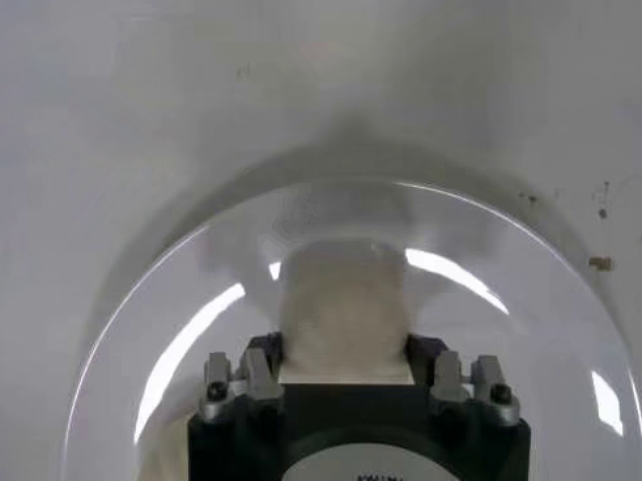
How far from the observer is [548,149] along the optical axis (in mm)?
247

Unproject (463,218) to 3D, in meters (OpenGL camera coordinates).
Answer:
(0.076, 0.011, -0.228)

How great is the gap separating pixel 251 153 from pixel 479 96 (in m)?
0.13

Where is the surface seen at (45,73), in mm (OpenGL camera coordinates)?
(-152, 91, -234)

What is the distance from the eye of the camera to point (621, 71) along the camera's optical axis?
24.5 cm

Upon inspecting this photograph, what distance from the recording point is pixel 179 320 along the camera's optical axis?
22.9 centimetres

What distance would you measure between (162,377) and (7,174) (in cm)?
14.2

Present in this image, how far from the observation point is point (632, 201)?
9.87 inches

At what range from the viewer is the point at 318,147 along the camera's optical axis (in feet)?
0.79

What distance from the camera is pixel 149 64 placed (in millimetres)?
236

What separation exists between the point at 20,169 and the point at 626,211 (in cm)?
35.0

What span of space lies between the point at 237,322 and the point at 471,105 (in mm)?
180

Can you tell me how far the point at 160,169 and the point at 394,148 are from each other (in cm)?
13.2

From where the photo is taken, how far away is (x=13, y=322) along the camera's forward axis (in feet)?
0.80

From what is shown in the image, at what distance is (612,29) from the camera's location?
0.797ft

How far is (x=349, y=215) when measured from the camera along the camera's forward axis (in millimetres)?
226

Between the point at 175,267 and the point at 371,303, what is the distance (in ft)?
0.35

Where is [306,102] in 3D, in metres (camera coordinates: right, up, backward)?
(-0.008, 0.077, -0.240)

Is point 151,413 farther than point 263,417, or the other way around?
point 151,413

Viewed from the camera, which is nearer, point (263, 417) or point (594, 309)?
point (263, 417)

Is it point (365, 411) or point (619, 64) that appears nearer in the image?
point (365, 411)
